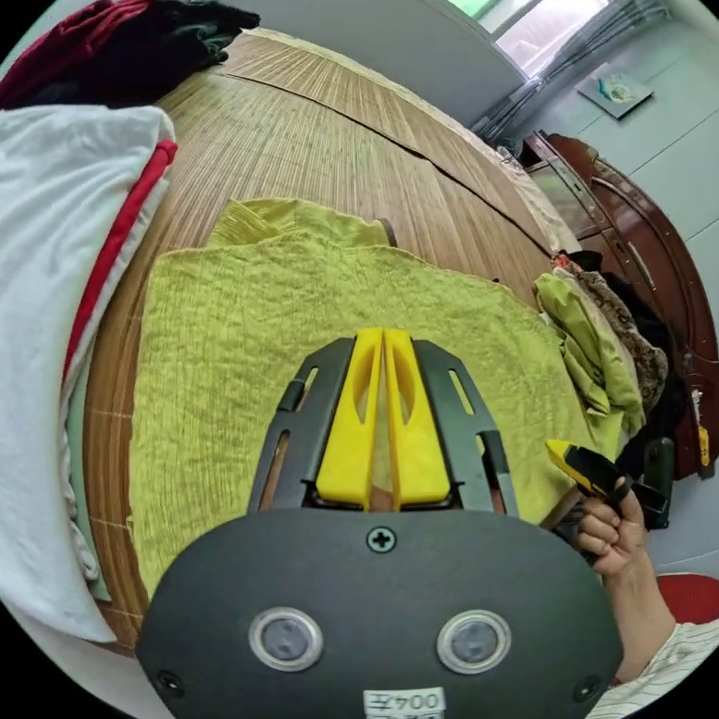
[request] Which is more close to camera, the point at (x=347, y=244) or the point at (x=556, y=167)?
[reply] The point at (x=347, y=244)
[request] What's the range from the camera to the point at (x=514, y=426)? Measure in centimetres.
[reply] 32.2 cm
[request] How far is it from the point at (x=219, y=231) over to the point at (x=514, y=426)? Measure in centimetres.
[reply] 42.2 cm
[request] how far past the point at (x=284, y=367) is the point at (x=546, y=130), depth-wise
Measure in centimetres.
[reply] 112.6 cm
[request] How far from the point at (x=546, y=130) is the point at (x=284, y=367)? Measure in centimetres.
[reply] 281.4 cm
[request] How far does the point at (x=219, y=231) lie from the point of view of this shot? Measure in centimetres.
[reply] 20.2 cm
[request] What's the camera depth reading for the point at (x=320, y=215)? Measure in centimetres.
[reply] 26.8 cm
